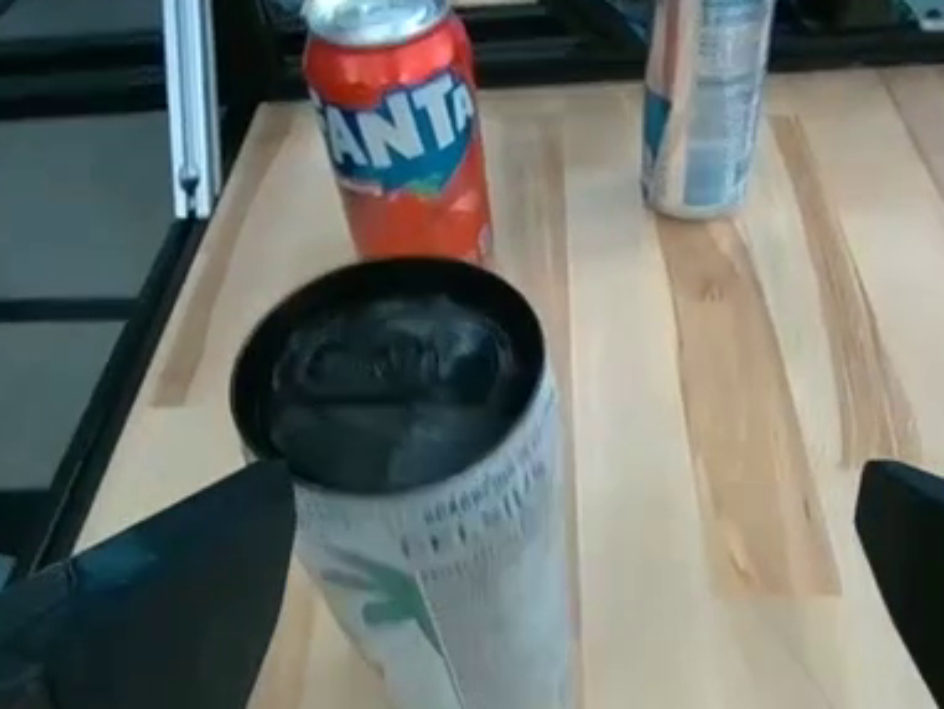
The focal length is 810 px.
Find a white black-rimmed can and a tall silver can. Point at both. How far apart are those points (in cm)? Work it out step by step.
White black-rimmed can: pixel (429, 556), depth ≈ 13.4 cm
Tall silver can: pixel (687, 122), depth ≈ 35.2 cm
Offset in the image plane ≈ 16.4 cm
Depth offset = 35.2 - 13.4 = 21.8 cm
Straight-line distance = sqrt(offset in the image plane^2 + depth offset^2) = sqrt(16.4^2 + 21.8^2) = 27.3 cm
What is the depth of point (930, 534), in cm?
9.1
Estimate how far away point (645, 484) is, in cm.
29.7
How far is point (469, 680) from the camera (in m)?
0.173
